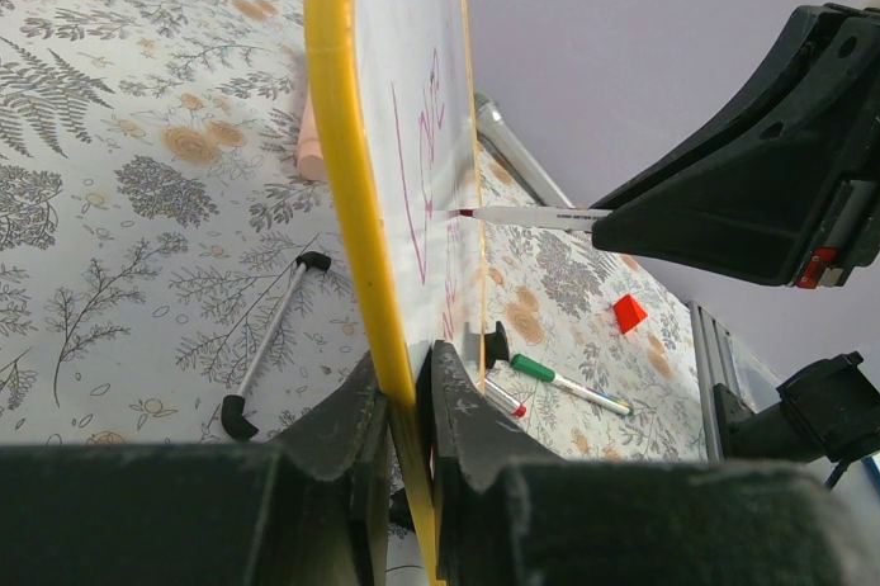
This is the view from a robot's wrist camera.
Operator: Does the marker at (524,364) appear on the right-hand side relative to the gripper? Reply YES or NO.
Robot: YES
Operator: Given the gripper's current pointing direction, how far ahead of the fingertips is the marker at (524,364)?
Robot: 6.2 in
